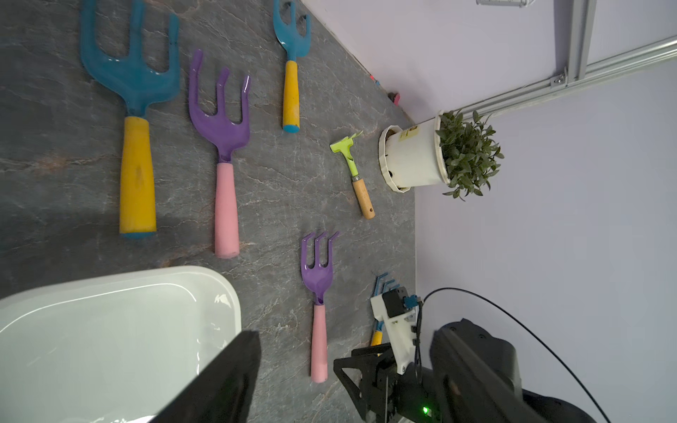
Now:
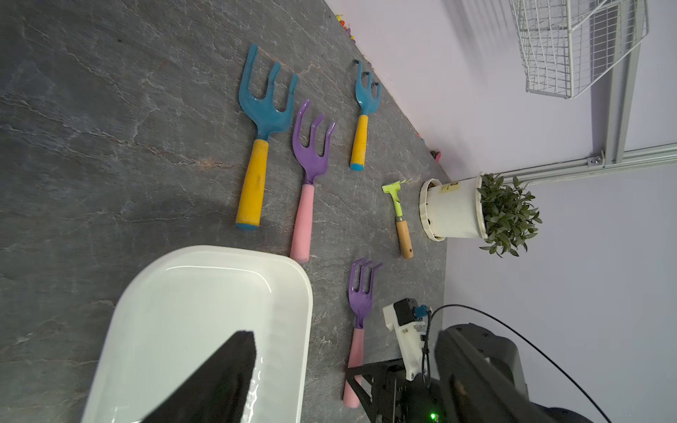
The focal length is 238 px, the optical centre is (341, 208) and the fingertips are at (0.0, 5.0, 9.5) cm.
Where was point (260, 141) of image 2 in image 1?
[132, 119]
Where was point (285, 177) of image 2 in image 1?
[190, 159]
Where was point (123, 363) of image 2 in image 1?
out of view
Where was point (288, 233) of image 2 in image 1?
[209, 226]
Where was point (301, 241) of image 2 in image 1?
[225, 234]
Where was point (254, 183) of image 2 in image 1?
[133, 178]
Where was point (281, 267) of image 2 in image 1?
[192, 275]
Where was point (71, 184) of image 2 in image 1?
out of view
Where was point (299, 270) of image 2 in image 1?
[216, 277]
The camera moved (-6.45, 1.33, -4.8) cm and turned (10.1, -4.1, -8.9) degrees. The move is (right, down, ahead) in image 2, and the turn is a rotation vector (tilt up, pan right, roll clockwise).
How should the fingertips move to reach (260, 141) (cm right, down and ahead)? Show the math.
In image 1: (132, 119)
Lens distortion: small
Without the rotation = (132, 119) rotated by (-10.1, 4.1, 8.9) degrees = (182, 141)
Shift in x = 182 − 260 = -78 px
Pixels from centre = 182 − 341 = -159 px
Depth = (focal length × move right − pixels from centre × move ahead) ÷ shift = (238 × (-6.45) − (-159) × (-4.8)) ÷ (-78) = (-1535.1 − 763.2) ÷ (-78) = -2298.3 ÷ (-78) = 29.5 cm
Right of the camera ≈ -10.0 cm
Down from the camera ≈ -7.8 cm
From the fingertips = (right, down, depth) − fingertips = (-10.0, -7.8, 29.5) − (0.0, 5.0, 9.5) = (-10.0, -12.8, 20.0) cm
Between the fingers? no
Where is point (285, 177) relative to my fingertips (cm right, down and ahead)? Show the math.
In image 1: (190, 159)
Lens distortion: small
Without the rotation = (190, 159) rotated by (-10.1, 4.1, 8.9) degrees = (222, 183)
Shift in x = 222 − 285 = -63 px
Pixels from centre = 222 − 341 = -119 px
Depth = (focal length × move right − pixels from centre × move ahead) ÷ shift = (238 × (-6.45) − (-119) × (-4.8)) ÷ (-63) = (-1535.1 − 571.2) ÷ (-63) = -2106.3 ÷ (-63) = 33.4 cm
Right of the camera ≈ -7.8 cm
Down from the camera ≈ -4.1 cm
From the fingertips = (right, down, depth) − fingertips = (-7.8, -4.1, 33.4) − (0.0, 5.0, 9.5) = (-7.8, -9.1, 23.9) cm
Between the fingers? no
